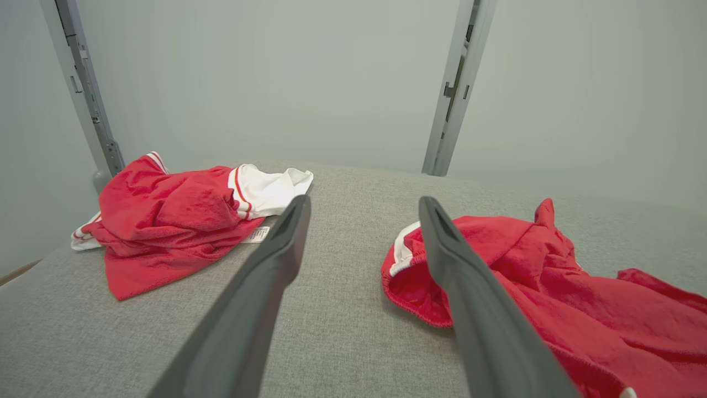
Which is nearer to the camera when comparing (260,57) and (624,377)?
(624,377)

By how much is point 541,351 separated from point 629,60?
0.917m

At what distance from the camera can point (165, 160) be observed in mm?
837

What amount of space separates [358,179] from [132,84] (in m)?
0.743

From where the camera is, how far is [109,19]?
2.125ft

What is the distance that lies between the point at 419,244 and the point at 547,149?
2.345 feet

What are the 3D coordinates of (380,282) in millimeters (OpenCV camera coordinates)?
(26, 88, 257)

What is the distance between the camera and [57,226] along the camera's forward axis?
1.786ft

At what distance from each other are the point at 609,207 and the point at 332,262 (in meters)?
0.502

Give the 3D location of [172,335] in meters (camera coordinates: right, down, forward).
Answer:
(-0.140, 0.112, 0.201)

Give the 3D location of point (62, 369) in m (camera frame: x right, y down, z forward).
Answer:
(-0.207, 0.128, 0.174)

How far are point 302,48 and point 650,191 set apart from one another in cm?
109.4

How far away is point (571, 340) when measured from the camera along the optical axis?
199mm

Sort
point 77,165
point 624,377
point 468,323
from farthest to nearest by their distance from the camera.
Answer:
point 77,165, point 624,377, point 468,323

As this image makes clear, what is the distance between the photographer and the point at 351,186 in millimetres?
417

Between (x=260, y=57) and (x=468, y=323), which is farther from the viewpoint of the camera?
(x=260, y=57)

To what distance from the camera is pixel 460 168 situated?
788mm

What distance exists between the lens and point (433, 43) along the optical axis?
2.096 feet

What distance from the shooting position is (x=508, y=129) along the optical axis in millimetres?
721

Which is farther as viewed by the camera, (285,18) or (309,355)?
(285,18)

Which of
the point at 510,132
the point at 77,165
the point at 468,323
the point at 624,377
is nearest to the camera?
the point at 468,323

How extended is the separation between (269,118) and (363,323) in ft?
2.172

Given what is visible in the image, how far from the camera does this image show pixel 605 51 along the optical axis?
614mm
